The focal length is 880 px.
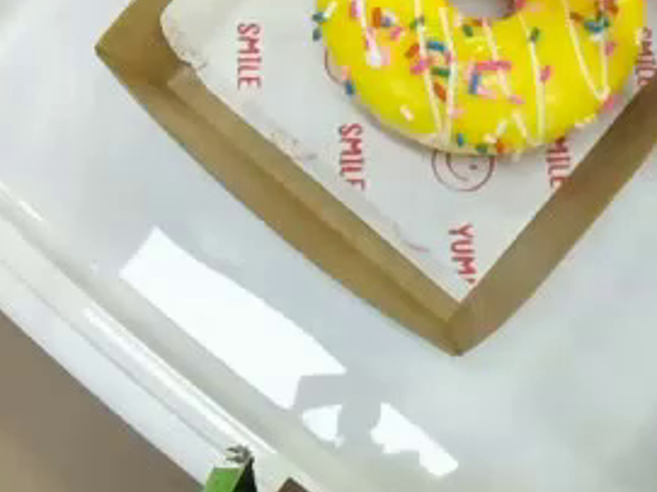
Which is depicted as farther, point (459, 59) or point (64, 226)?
point (64, 226)

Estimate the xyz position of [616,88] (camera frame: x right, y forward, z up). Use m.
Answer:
(0.078, 0.228, 0.043)

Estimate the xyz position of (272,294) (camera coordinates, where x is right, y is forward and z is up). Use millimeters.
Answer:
(-16, 246, -14)

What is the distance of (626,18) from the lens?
22.6 centimetres

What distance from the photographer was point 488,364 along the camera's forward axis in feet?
0.794

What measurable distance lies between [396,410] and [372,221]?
0.175 feet

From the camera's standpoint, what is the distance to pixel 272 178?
24.3 centimetres

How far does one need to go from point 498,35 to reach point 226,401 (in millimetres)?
121

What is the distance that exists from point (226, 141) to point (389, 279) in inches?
2.35

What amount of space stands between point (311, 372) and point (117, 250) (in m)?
0.065

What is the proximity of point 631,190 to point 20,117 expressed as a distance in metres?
0.184

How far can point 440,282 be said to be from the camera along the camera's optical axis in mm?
243

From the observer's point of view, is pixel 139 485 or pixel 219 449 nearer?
pixel 219 449

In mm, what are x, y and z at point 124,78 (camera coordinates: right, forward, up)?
(-56, 231, 45)

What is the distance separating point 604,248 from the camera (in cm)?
24.6

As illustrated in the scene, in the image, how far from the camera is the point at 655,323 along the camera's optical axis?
9.52 inches

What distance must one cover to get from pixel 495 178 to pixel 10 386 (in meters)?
0.156

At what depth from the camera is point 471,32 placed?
0.224m

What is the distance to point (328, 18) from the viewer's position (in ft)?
0.754

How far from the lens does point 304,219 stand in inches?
9.45

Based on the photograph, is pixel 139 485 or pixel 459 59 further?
pixel 139 485
